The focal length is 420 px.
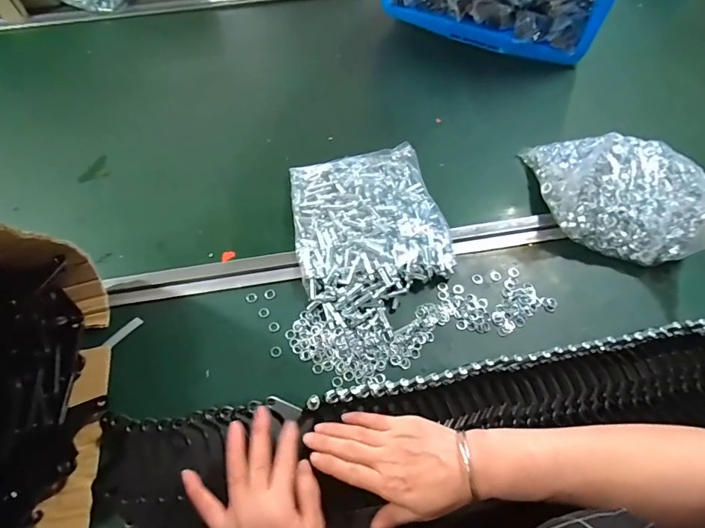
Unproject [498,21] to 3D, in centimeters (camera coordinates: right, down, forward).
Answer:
(26.4, -43.8, 75.2)

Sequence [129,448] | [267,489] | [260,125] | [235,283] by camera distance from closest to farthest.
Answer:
[267,489]
[129,448]
[235,283]
[260,125]

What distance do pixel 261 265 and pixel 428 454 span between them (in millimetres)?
305

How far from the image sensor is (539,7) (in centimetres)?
77.6

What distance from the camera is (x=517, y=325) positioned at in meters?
0.51

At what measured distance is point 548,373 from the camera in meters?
0.46

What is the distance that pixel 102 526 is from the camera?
41.3 centimetres

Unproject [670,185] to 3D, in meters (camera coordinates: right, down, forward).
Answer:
(0.411, -0.102, 0.538)

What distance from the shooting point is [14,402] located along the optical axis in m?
0.38

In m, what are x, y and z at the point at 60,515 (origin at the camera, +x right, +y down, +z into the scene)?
(-0.289, 0.250, 0.413)

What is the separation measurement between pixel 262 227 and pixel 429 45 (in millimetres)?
516

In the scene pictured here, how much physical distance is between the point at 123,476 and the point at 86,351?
160mm

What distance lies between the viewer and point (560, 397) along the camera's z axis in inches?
17.62

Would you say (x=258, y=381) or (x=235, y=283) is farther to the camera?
(x=235, y=283)

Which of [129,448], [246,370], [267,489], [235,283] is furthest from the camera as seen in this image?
[235,283]

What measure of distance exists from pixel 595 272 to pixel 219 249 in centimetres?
49.6

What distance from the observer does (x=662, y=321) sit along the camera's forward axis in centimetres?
50.8

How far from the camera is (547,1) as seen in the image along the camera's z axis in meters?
0.75

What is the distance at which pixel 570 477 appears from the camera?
0.34 metres

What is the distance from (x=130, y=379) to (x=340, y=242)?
0.966ft

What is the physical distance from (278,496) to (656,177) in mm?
585

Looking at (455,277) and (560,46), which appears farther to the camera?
(560,46)

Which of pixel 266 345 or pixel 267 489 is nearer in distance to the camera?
pixel 267 489
